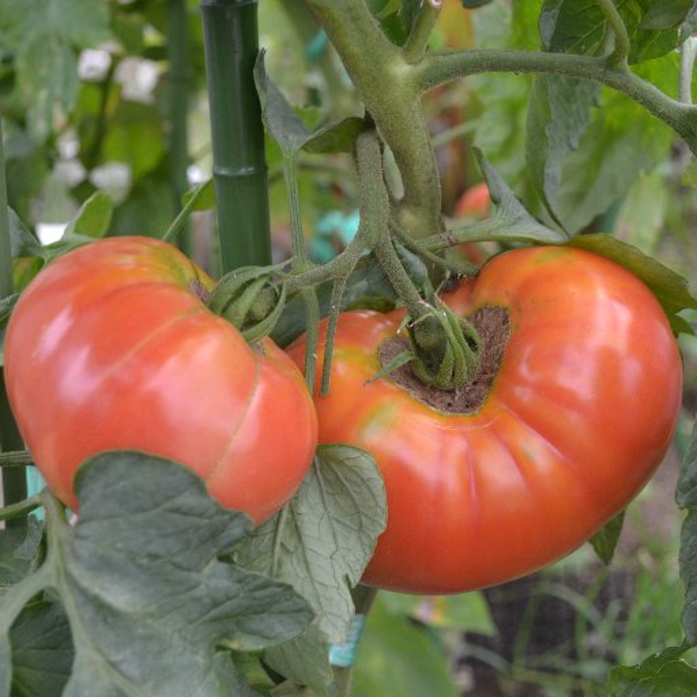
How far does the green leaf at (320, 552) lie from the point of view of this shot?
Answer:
41.7cm
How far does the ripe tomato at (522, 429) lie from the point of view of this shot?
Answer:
42.6cm
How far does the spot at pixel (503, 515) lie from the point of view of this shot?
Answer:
41.9cm
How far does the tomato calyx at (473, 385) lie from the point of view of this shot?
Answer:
44.2cm
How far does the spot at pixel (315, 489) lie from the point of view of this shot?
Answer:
42.2cm
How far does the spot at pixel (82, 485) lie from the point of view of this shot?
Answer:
36.2cm
